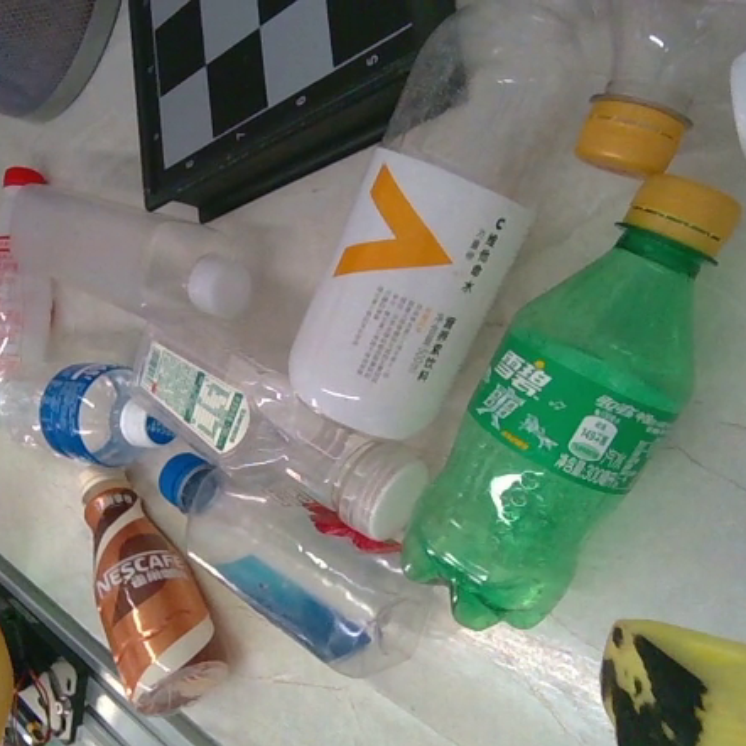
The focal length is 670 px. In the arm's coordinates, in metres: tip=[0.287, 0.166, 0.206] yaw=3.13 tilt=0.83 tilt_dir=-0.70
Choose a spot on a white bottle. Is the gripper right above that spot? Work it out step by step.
White bottle: pixel (414, 287)
Spot straight below the gripper: (647, 512)
Gap right in the picture ~ -0.059 m
Gap up in the picture ~ 0.082 m
Picture right, in the arm's axes = (cos(yaw), sin(yaw)) = (cos(3.13), sin(3.13)) = (-1.000, 0.012)
Picture up, in the arm's axes = (-sin(yaw), cos(yaw)) = (-0.012, -1.000)
Move = gap right * picture right + gap up * picture up = -0.059 * (-1.000, 0.012) + 0.082 * (-0.012, -1.000) = (0.058, -0.083) m
Goal = tip + move = (0.287, 0.166) + (0.058, -0.083) = (0.345, 0.083) m
Length of the move = sqrt(0.058**2 + (-0.083)**2) = 0.101 m
Lined up (within 0.02 m)? 0.101 >= 0.02, so no
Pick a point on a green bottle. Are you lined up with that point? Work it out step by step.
Green bottle: pixel (556, 437)
Spot straight below the gripper: (647, 512)
Gap right in the picture ~ -0.011 m
Gap up in the picture ~ 0.029 m
Picture right, in the arm's axes = (cos(yaw), sin(yaw)) = (cos(3.13), sin(3.13)) = (-1.000, 0.012)
Picture up, in the arm's axes = (-sin(yaw), cos(yaw)) = (-0.012, -1.000)
Move = gap right * picture right + gap up * picture up = -0.011 * (-1.000, 0.012) + 0.029 * (-0.012, -1.000) = (0.011, -0.029) m
Goal = tip + move = (0.287, 0.166) + (0.011, -0.029) = (0.298, 0.137) m
Length of the move = sqrt(0.011**2 + (-0.029)**2) = 0.031 m
Lined up (within 0.02 m)? 0.031 >= 0.02, so no
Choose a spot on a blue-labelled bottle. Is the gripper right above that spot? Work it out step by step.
Blue-labelled bottle: pixel (287, 583)
Spot straight below the gripper: (647, 512)
Gap right in the picture ~ -0.135 m
Gap up in the picture ~ -0.036 m
Picture right, in the arm's axes = (cos(yaw), sin(yaw)) = (cos(3.13), sin(3.13)) = (-1.000, 0.012)
Picture up, in the arm's axes = (-sin(yaw), cos(yaw)) = (-0.012, -1.000)
Move = gap right * picture right + gap up * picture up = -0.135 * (-1.000, 0.012) + (-0.036) * (-0.012, -1.000) = (0.135, 0.034) m
Goal = tip + move = (0.287, 0.166) + (0.135, 0.034) = (0.422, 0.200) m
Length of the move = sqrt(0.135**2 + 0.034**2) = 0.139 m
Lined up (within 0.02 m)? 0.139 >= 0.02, so no
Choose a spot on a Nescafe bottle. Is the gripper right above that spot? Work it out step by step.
Nescafe bottle: pixel (147, 600)
Spot straight below the gripper: (647, 512)
Gap right in the picture ~ -0.246 m
Gap up in the picture ~ -0.063 m
Picture right, in the arm's axes = (cos(yaw), sin(yaw)) = (cos(3.13), sin(3.13)) = (-1.000, 0.012)
Picture up, in the arm's axes = (-sin(yaw), cos(yaw)) = (-0.012, -1.000)
Move = gap right * picture right + gap up * picture up = -0.246 * (-1.000, 0.012) + (-0.063) * (-0.012, -1.000) = (0.247, 0.060) m
Goal = tip + move = (0.287, 0.166) + (0.247, 0.060) = (0.534, 0.226) m
Length of the move = sqrt(0.247**2 + 0.060**2) = 0.254 m
Lined up (within 0.02 m)? 0.254 >= 0.02, so no
